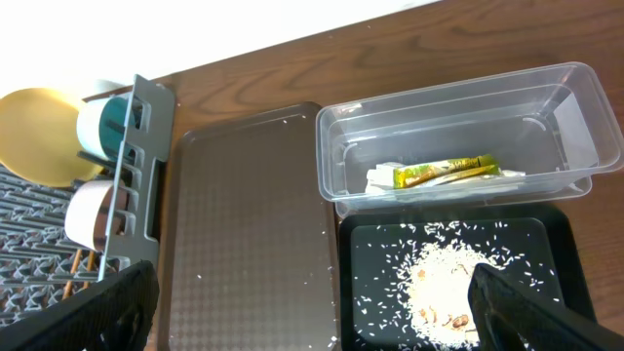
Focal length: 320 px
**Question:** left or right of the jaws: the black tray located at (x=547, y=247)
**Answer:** right

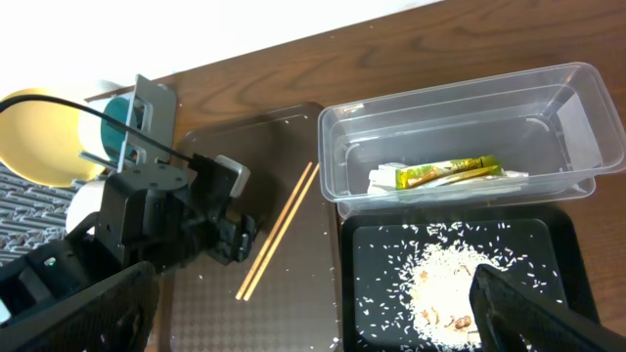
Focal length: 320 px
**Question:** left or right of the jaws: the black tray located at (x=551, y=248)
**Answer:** right

